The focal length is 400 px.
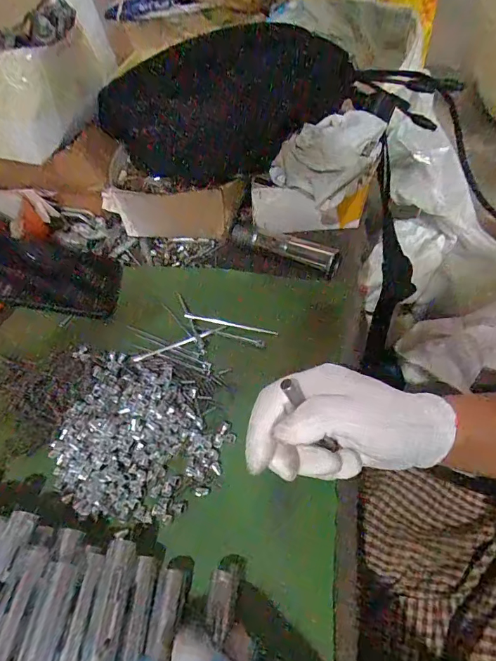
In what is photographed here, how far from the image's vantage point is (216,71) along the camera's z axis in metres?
0.355

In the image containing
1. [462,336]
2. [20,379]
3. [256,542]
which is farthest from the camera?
[462,336]

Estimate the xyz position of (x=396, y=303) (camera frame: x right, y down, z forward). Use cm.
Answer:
(23.8, -4.3, 64.5)

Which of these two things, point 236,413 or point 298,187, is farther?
point 298,187

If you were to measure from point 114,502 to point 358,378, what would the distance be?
196mm

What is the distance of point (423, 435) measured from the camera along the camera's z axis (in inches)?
9.88

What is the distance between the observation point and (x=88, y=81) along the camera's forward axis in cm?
41.4

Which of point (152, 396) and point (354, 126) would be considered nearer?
point (152, 396)

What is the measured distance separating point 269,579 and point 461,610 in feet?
0.681

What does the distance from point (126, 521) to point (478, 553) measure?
31.3 cm

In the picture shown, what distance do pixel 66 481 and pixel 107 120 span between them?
0.355m

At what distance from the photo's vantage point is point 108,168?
0.447 m

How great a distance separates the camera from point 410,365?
0.514 meters

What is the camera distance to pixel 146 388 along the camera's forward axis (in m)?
0.344

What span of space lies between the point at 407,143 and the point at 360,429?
57.1cm

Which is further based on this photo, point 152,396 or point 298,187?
point 298,187

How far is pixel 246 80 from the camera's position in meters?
0.378

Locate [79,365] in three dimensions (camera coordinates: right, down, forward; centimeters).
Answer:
(-15.5, 3.2, 36.8)

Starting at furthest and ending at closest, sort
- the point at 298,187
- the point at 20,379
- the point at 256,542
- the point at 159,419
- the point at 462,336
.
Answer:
1. the point at 462,336
2. the point at 298,187
3. the point at 20,379
4. the point at 159,419
5. the point at 256,542

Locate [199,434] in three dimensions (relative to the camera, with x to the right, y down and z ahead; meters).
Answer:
(-0.038, 0.083, 0.318)

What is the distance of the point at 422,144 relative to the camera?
650 millimetres

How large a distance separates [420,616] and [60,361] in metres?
0.399

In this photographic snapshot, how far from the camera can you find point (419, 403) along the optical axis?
265 millimetres
